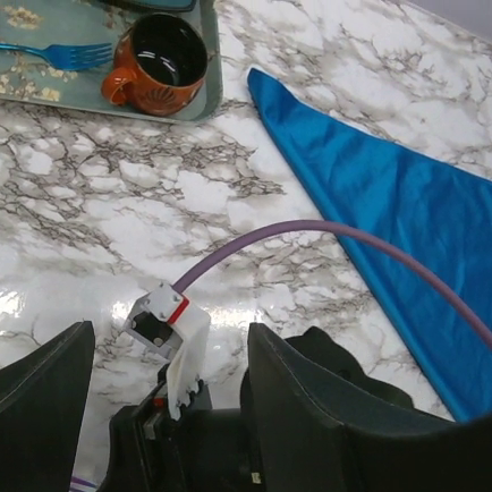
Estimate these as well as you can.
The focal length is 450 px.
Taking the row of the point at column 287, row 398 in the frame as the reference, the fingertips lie above it.
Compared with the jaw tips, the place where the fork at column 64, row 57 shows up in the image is higher.
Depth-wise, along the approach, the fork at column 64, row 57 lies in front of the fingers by 12.9 inches.
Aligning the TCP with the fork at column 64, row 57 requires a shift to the left.
